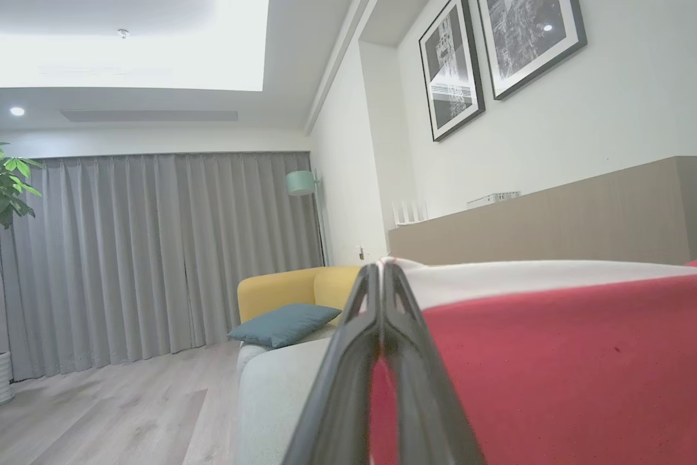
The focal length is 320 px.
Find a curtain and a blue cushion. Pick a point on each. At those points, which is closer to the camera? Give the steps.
Curtain: pixel (159, 258), depth ~ 318.7 cm
Blue cushion: pixel (286, 323), depth ~ 167.4 cm
Comparison: 167.4 < 318.7
Closer to the camera: blue cushion
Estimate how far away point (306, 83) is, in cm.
293.0
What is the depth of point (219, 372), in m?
2.356
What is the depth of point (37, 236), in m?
2.802
